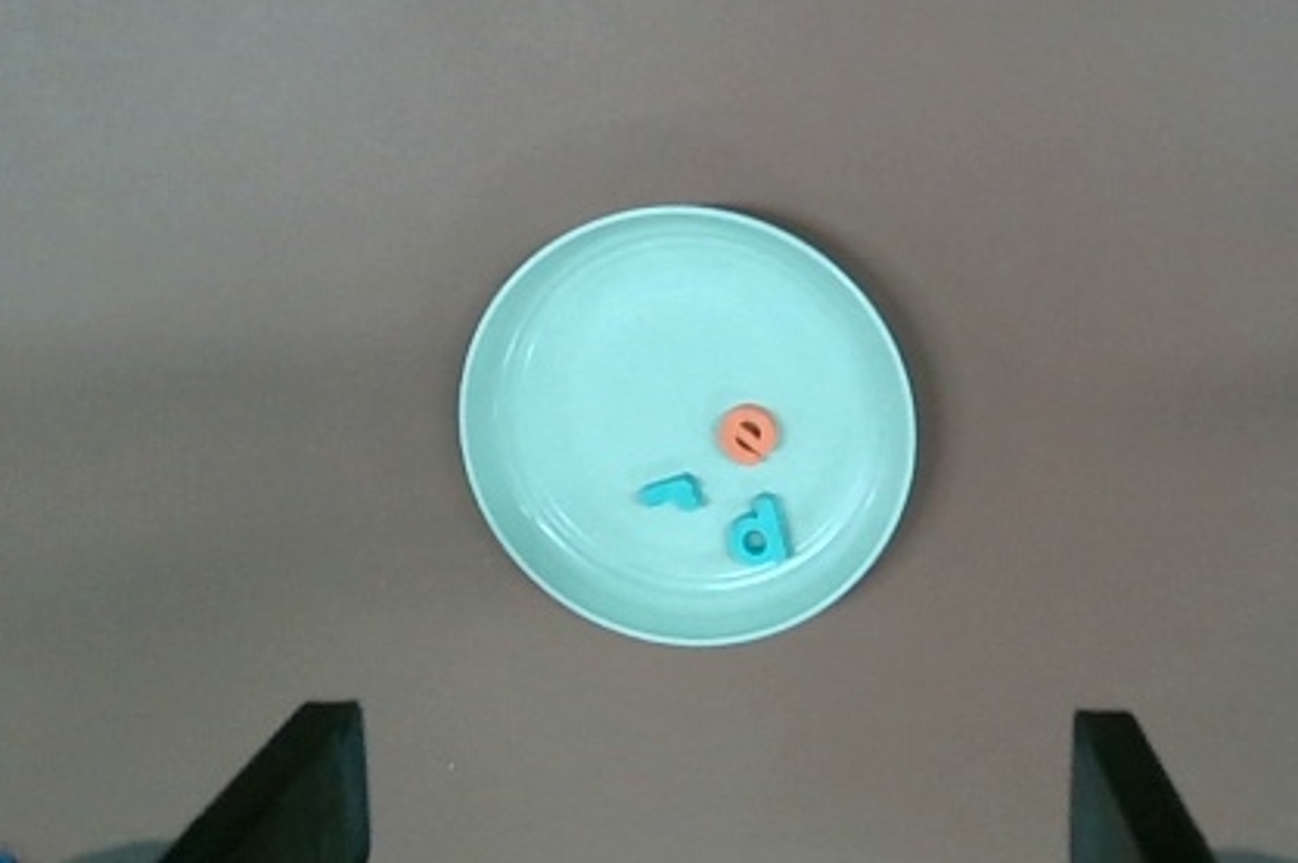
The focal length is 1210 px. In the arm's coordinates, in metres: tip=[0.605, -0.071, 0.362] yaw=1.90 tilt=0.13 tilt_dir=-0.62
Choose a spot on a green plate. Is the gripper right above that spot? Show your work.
Green plate: pixel (666, 318)
Going straight down, the gripper lands at: (859, 287)
Error right in the image: about -0.086 m
Error up in the image: about -0.017 m
Image right, in the arm's axes = (cos(yaw), sin(yaw)) = (cos(1.90), sin(1.90)) = (-0.323, 0.946)
Image up, in the arm's axes = (-sin(yaw), cos(yaw)) = (-0.946, -0.323)
Move = error right * image right + error up * image up = -0.086 * (-0.323, 0.946) + (-0.017) * (-0.946, -0.323) = (0.044, -0.076) m
Target = tip + move = (0.605, -0.071) + (0.044, -0.076) = (0.649, -0.147) m
Length of the move = sqrt(0.044^2 + (-0.076)^2) = 0.088 m
Lined up (within 0.02 m)? 0.088 >= 0.02, so no
